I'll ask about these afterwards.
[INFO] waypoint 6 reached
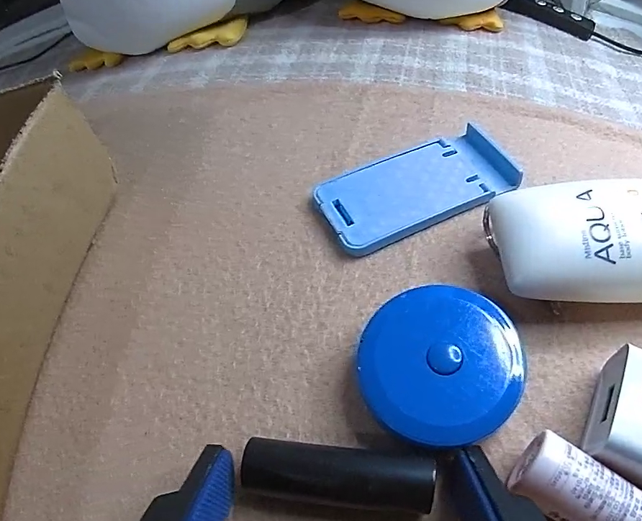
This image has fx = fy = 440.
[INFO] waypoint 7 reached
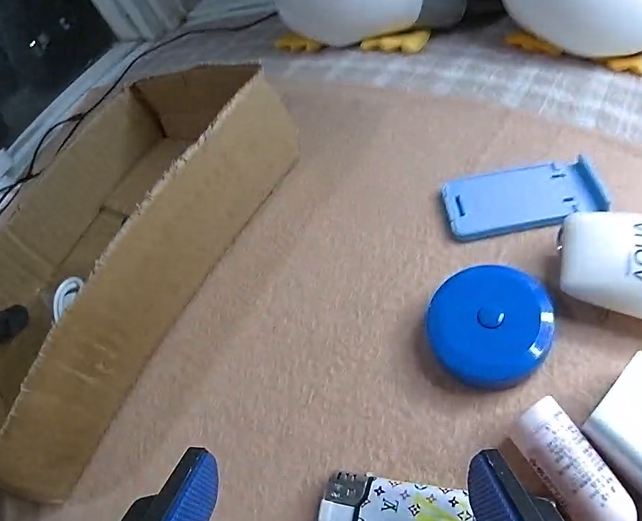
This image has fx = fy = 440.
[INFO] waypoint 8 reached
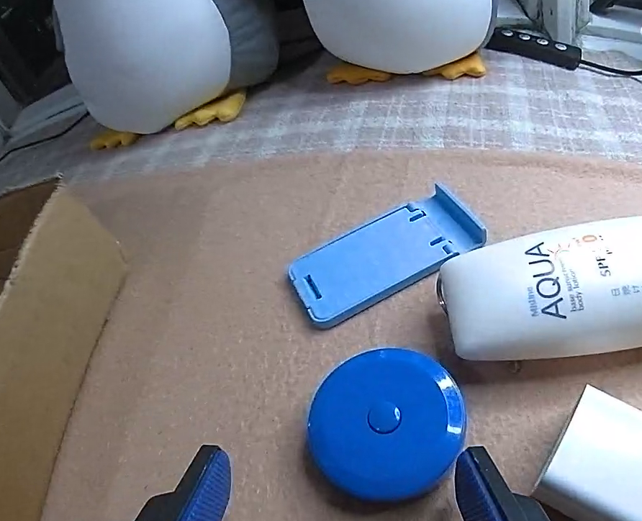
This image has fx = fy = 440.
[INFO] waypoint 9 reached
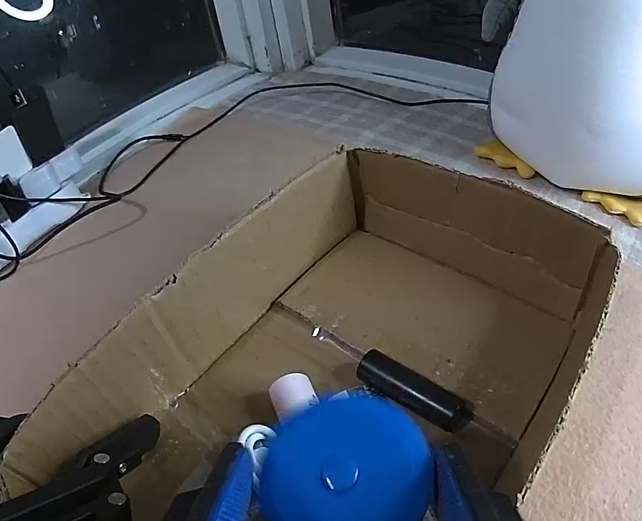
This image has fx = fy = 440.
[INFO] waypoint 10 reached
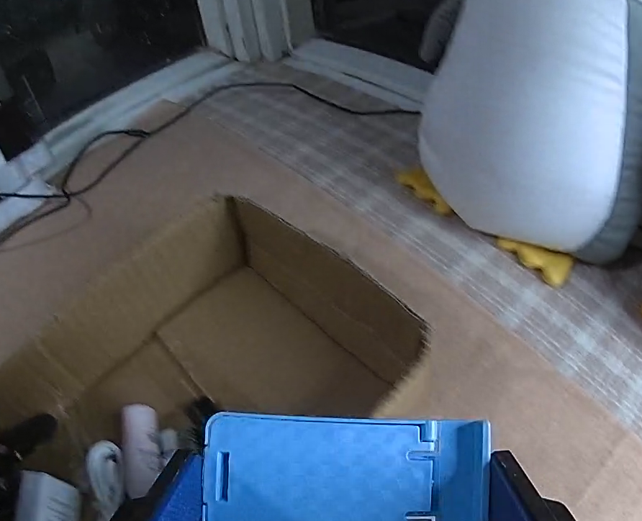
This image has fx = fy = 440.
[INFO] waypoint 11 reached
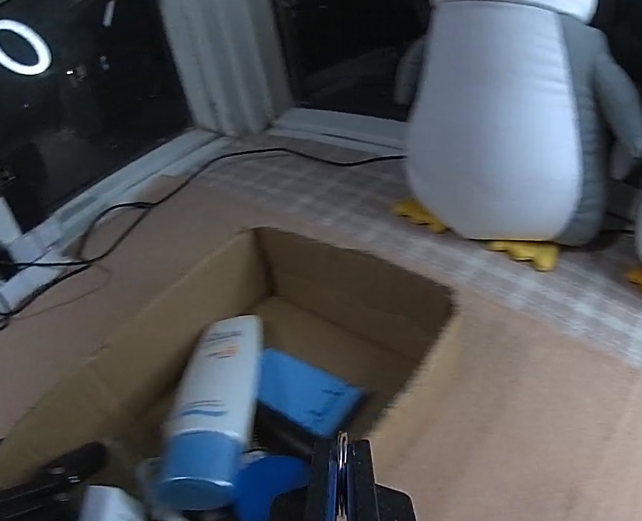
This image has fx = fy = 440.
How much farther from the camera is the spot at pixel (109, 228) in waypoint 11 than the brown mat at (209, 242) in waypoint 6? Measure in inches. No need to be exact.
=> 13
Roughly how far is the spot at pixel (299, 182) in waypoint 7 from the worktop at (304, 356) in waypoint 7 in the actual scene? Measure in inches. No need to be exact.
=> 4
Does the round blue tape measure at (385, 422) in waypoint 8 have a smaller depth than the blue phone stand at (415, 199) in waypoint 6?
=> yes
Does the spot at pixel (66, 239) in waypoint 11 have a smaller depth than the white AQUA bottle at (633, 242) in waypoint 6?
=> no
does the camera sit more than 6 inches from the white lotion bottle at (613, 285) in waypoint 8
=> no
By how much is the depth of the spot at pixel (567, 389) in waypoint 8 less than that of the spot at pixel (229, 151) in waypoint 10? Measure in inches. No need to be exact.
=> 12
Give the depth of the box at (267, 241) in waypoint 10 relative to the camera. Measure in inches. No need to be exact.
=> 11
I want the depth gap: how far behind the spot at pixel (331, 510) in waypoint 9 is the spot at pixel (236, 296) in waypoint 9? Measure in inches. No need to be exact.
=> 5
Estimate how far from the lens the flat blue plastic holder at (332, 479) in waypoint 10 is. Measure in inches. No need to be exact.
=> 4
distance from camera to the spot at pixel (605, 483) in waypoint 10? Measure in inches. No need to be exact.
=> 7
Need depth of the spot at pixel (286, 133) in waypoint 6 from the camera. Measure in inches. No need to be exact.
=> 8
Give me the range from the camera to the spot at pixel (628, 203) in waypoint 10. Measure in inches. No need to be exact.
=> 9
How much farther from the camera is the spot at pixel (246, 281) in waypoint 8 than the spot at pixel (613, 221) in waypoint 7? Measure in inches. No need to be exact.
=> 2
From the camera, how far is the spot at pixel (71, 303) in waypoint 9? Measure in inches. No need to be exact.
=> 12
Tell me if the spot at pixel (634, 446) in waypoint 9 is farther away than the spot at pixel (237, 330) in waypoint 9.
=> no
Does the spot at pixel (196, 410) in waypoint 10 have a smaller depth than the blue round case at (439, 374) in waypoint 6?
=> no
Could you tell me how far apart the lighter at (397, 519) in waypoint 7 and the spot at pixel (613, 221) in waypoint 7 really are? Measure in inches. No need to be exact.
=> 5
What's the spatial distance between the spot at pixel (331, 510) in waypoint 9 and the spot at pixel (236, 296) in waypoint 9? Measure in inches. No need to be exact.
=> 6
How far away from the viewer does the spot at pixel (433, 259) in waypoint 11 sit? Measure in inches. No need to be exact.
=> 14
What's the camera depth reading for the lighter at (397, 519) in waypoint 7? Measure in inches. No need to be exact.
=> 5
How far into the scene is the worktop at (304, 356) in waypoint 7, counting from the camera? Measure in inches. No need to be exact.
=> 7
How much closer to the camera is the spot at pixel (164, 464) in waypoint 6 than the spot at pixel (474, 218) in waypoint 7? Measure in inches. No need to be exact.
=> 3
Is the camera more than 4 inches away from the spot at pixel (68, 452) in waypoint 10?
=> yes
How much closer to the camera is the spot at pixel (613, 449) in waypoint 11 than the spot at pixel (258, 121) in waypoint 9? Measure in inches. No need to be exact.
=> 11
